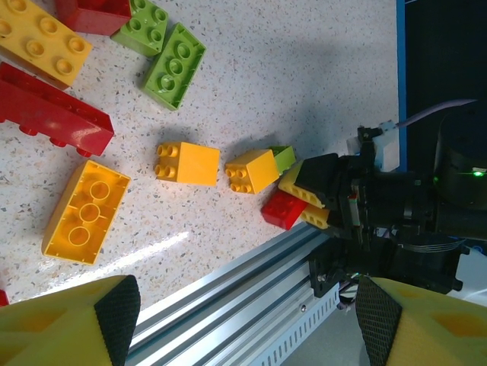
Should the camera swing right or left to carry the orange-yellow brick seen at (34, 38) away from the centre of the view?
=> right
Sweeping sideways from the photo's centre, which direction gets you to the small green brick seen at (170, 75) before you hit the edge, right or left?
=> left
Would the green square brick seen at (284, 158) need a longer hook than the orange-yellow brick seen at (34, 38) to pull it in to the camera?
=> yes
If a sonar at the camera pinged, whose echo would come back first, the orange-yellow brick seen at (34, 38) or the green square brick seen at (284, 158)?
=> the orange-yellow brick
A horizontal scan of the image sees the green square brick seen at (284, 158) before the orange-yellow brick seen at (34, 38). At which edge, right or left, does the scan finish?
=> left
